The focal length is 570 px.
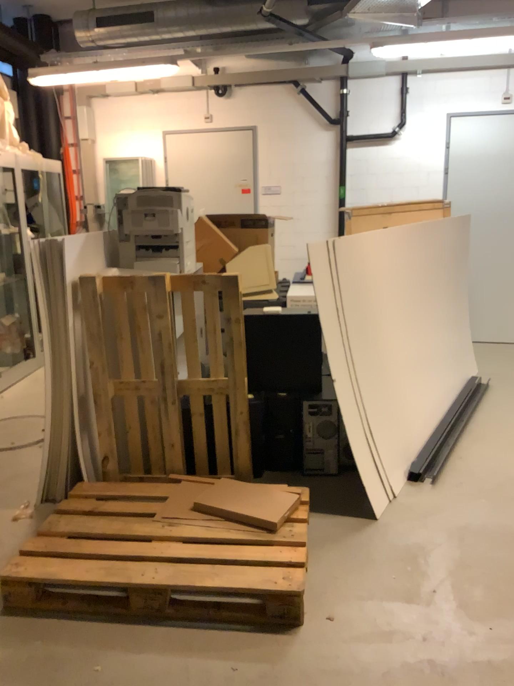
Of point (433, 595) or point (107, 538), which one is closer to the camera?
point (433, 595)

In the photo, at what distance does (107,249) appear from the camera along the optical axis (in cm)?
342

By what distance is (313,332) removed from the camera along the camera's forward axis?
3.27 metres

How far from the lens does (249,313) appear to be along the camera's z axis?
3.33m

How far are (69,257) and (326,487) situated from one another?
1824 mm

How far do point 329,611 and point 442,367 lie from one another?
101 inches

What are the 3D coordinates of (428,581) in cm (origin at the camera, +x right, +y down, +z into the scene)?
(71, 101, 235)

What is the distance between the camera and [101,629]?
2127 millimetres

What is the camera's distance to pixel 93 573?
2250 mm

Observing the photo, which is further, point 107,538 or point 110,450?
point 110,450

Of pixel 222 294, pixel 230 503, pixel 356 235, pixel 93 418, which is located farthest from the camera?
pixel 356 235

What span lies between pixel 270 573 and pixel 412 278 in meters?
2.36

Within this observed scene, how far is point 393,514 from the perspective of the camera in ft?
9.38

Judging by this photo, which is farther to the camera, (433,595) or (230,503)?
(230,503)

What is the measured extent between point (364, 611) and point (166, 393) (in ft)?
4.77

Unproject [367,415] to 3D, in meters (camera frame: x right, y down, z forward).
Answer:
(0.59, 0.43, 3.07)

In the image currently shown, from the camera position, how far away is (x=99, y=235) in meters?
3.35

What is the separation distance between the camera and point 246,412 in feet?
10.8

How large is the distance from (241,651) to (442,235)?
338 centimetres

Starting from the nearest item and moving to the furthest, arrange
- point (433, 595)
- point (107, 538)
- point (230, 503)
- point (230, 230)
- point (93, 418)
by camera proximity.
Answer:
point (433, 595), point (107, 538), point (230, 503), point (93, 418), point (230, 230)

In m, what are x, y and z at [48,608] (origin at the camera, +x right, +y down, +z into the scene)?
(-0.82, 1.07, 2.26)

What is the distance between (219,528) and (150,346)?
3.41ft

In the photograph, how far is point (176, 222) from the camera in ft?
11.3
